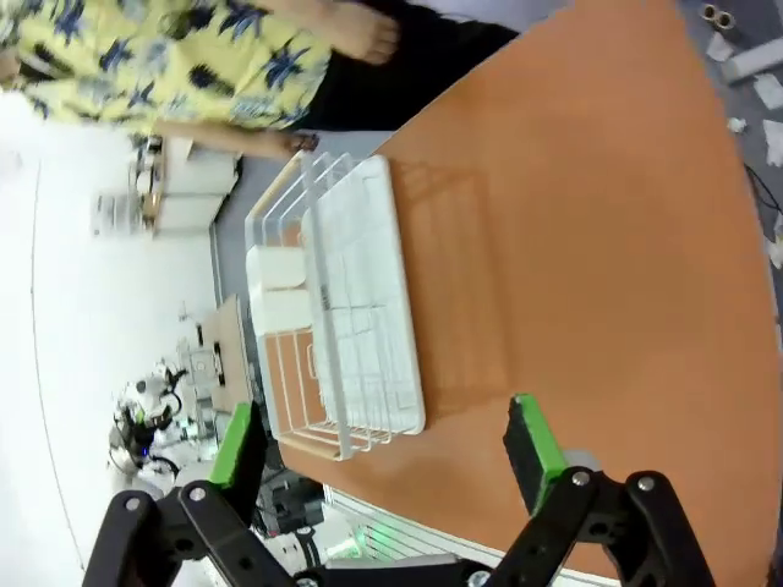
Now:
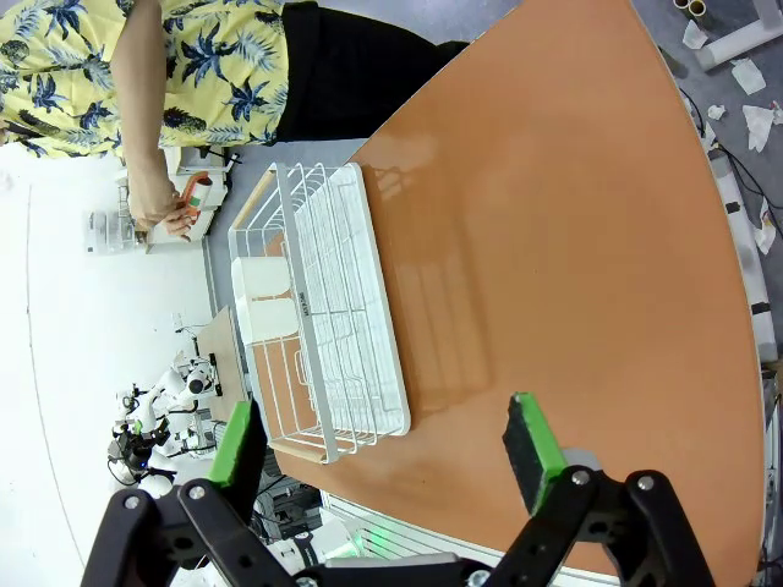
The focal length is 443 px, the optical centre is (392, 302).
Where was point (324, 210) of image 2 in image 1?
[347, 202]
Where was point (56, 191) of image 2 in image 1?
[66, 172]
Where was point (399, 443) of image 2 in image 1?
[412, 442]
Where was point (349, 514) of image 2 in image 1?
[352, 510]
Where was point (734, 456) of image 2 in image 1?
[755, 468]
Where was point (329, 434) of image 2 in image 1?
[344, 431]
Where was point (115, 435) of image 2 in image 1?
[116, 422]
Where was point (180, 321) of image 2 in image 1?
[184, 307]
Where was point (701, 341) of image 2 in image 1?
[730, 353]
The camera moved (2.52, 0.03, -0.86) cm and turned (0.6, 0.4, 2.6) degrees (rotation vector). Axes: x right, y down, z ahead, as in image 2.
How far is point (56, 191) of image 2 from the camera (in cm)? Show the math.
Match in image 1: (66, 172)
Lens distortion: too large to triangulate
Depth ≈ 325.7 cm
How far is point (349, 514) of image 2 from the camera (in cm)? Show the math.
Match in image 1: (352, 510)
Lens distortion: too large to triangulate
Depth ≈ 99.6 cm
